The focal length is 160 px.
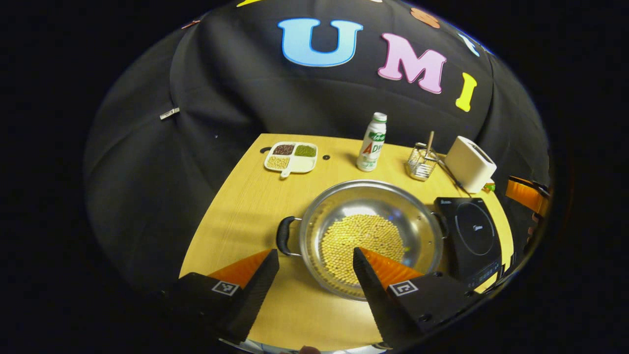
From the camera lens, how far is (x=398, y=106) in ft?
1.746

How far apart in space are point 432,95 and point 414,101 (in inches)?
4.43

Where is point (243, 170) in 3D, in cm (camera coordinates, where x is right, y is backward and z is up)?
(-21.8, -44.6, 3.2)

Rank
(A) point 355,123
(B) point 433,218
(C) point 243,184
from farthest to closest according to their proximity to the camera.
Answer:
(A) point 355,123 > (C) point 243,184 > (B) point 433,218

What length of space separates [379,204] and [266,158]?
1.180 feet

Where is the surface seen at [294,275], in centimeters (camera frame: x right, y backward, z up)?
(-3.6, -23.4, -19.7)

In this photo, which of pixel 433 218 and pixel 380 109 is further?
pixel 380 109

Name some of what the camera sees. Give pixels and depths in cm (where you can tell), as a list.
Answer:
- wooden table [245,206]: 34.4 cm
- white toaster [470,163]
- white bottle [372,142]: 40.7 cm
- steel pot [368,206]: 34.9 cm
- black induction cooktop [474,231]
- stick [430,139]: 44.1 cm

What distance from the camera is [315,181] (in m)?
0.437

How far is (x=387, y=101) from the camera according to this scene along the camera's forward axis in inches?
20.61

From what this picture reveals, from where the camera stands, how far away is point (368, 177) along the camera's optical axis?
463mm

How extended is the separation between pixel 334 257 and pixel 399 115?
0.657 meters

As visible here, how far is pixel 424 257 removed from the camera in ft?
0.725

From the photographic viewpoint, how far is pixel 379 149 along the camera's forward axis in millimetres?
425

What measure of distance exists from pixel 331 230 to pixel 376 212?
12.0cm

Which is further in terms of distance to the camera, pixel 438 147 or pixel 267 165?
pixel 438 147

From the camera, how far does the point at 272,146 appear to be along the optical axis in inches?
22.26

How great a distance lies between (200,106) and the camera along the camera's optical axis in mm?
455
